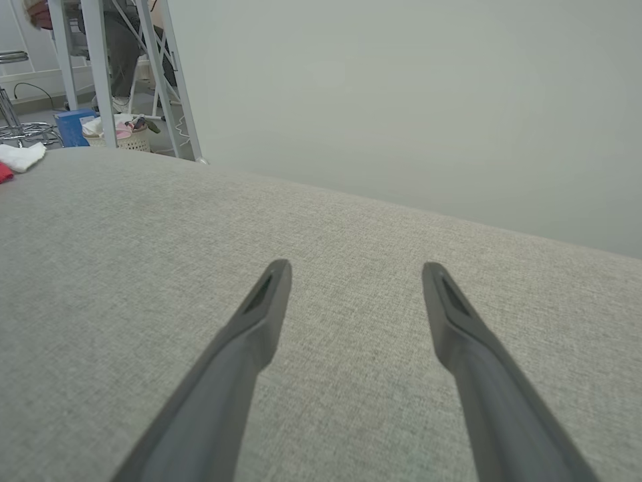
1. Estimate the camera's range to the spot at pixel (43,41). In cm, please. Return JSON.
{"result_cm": 241.7}
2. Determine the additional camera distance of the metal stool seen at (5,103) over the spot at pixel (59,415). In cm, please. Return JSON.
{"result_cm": 139.0}
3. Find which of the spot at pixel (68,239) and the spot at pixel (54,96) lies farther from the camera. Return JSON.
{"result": "spot at pixel (54,96)"}
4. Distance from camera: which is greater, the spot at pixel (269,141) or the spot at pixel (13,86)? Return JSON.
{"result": "spot at pixel (13,86)"}
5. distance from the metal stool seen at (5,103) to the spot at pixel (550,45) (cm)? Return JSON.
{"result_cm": 210.2}
